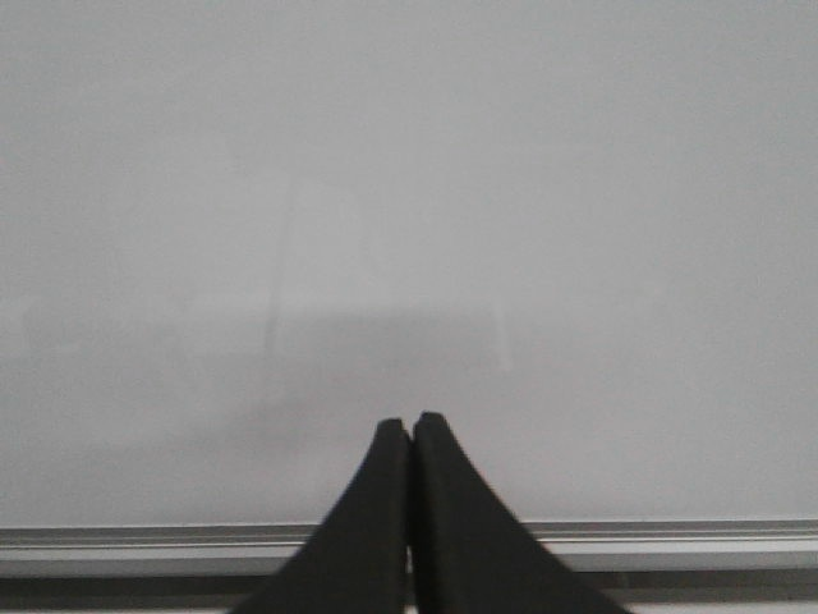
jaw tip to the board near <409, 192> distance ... 124mm
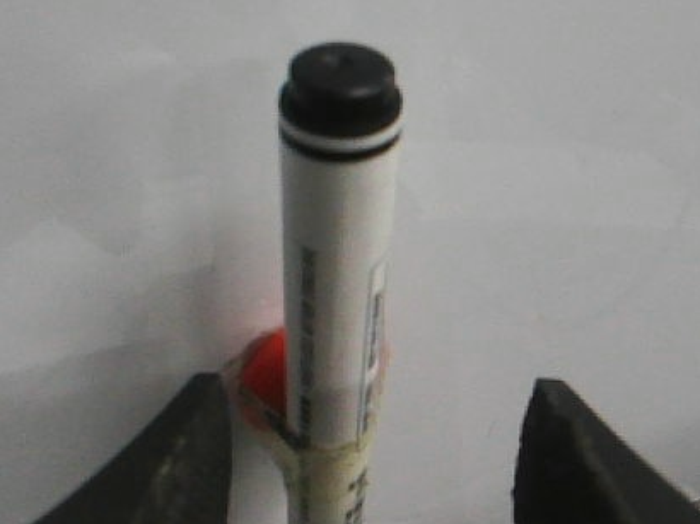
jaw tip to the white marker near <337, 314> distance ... 18mm
